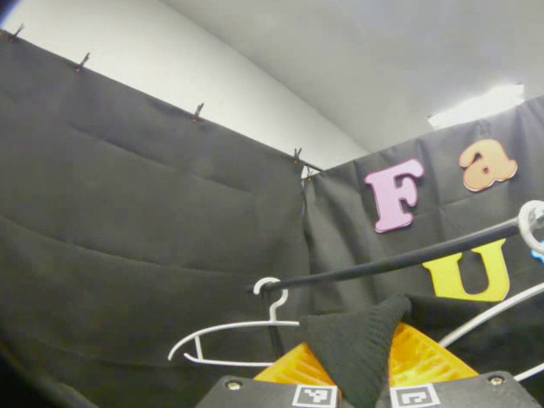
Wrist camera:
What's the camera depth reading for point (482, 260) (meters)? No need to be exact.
0.8m

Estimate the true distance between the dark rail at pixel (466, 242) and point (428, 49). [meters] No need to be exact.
2.5m

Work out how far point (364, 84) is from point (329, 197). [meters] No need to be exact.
1.7m

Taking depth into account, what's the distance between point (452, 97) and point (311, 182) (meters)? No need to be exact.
2.1m

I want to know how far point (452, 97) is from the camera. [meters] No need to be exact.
2.2m

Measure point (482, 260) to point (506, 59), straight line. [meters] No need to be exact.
2.4m

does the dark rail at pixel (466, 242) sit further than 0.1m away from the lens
Yes

